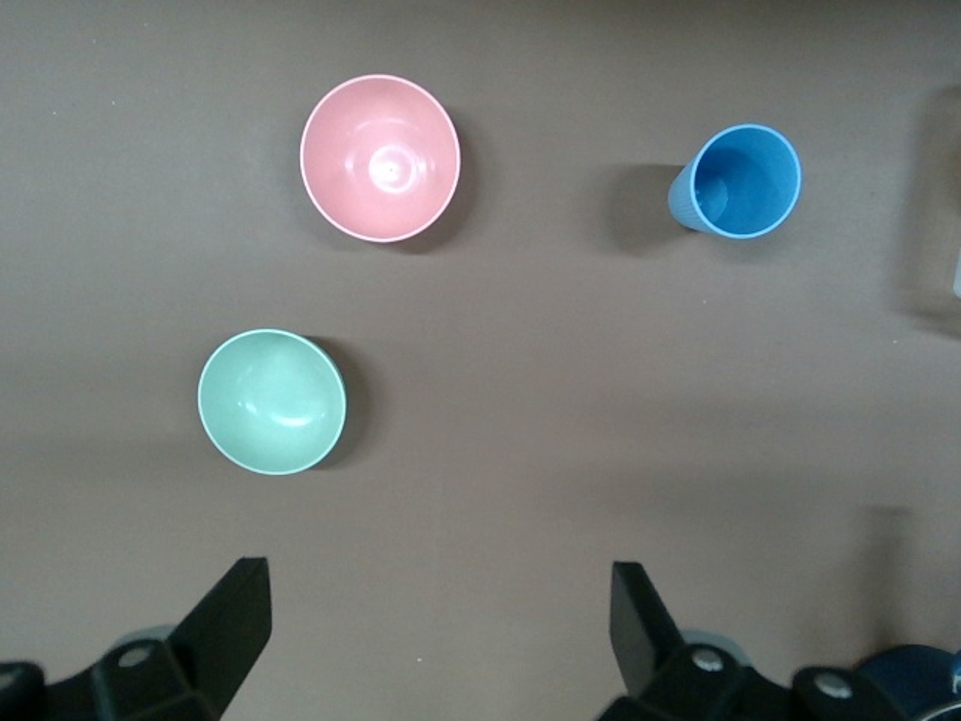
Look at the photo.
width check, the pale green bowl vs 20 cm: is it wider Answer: No
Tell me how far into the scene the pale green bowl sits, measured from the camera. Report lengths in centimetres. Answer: 57.3 cm
